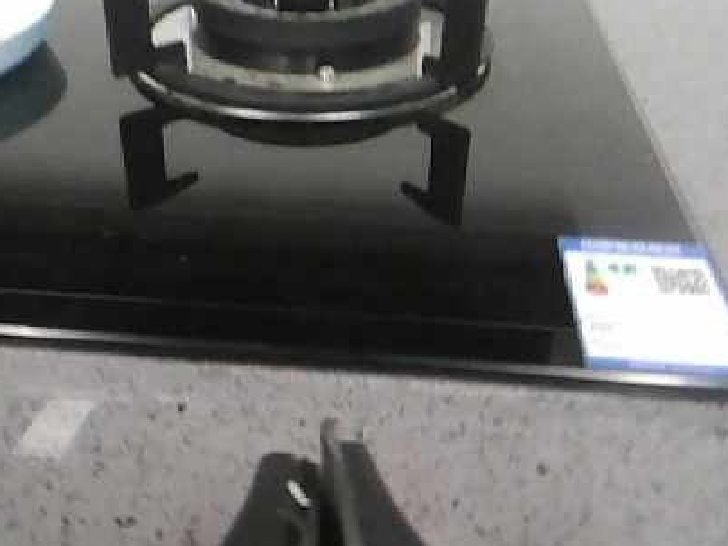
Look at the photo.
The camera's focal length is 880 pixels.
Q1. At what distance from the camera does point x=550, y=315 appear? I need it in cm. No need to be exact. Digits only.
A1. 26

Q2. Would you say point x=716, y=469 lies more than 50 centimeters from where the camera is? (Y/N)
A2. N.

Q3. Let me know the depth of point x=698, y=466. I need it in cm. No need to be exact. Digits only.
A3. 22

